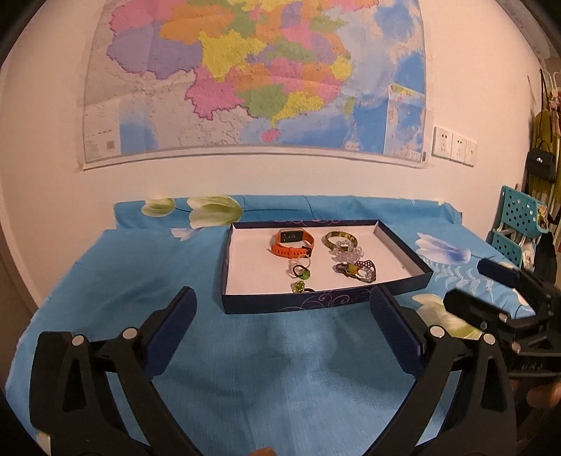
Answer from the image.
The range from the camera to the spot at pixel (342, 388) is 15 centimetres.
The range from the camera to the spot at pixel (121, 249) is 31 centimetres.
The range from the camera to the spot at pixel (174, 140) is 39 centimetres.
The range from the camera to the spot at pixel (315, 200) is 48 centimetres.
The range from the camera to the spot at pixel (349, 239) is 40 centimetres.
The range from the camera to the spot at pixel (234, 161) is 44 centimetres.
